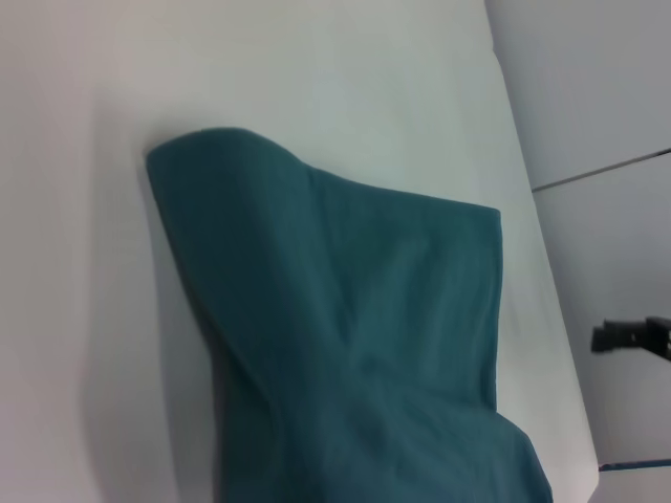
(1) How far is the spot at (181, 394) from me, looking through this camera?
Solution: 246 mm or so.
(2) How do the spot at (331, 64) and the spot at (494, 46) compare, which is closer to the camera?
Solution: The spot at (331, 64), by the look of it.
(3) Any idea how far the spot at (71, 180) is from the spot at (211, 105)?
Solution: Looks like 100 mm.
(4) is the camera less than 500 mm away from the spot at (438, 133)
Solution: nope
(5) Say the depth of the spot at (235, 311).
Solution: It's roughly 240 mm from the lens.
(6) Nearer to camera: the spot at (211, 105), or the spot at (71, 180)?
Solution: Should be the spot at (71, 180).
